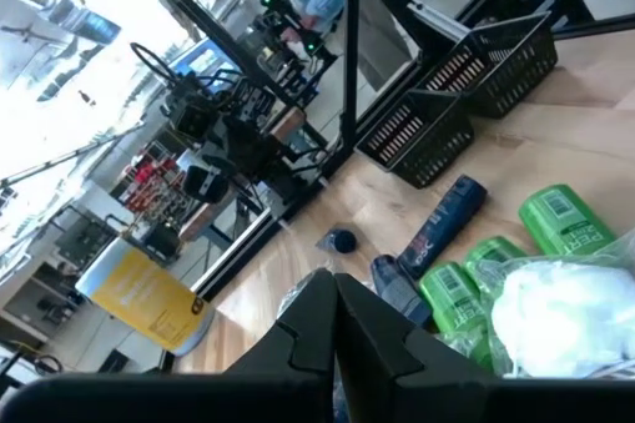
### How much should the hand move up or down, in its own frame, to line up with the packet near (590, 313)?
Down by 4.1 cm.

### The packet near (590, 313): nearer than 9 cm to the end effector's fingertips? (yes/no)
No.

